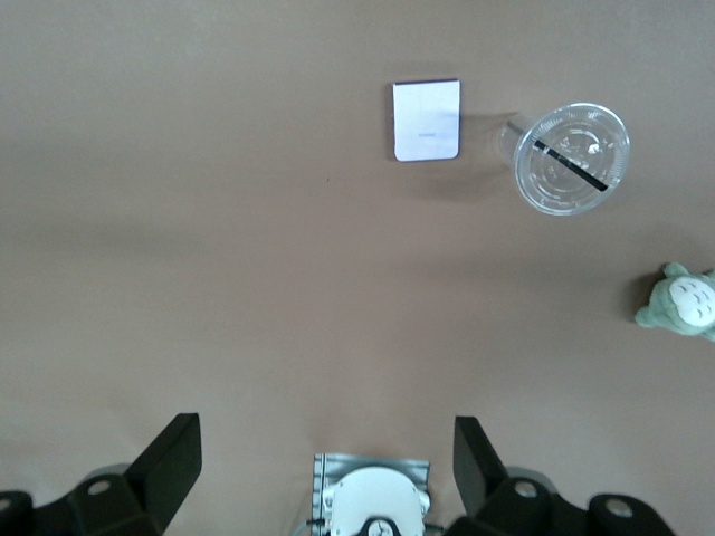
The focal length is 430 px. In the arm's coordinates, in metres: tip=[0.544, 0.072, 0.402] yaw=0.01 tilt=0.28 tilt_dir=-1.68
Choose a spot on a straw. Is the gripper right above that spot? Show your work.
Straw: at (540, 144)
Spot straight below the gripper: (358, 191)
Error right in the picture ≈ 0.163 m
Error up in the picture ≈ 0.071 m
Picture right, in the arm's axes = (cos(yaw), sin(yaw)) = (cos(0.01), sin(0.01)) = (1.000, 0.010)
Picture up, in the arm's axes = (-sin(yaw), cos(yaw)) = (-0.010, 1.000)
Move = error right × picture right + error up × picture up = 0.163 × (1.000, 0.010) + 0.071 × (-0.010, 1.000) = (0.162, 0.073) m
Target = tip + move = (0.544, 0.072) + (0.162, 0.073) = (0.706, 0.145) m
Distance to move = √(0.162² + 0.073²) = 0.178 m
Lined up (within 0.02 m)? 0.178 ≥ 0.02, so no
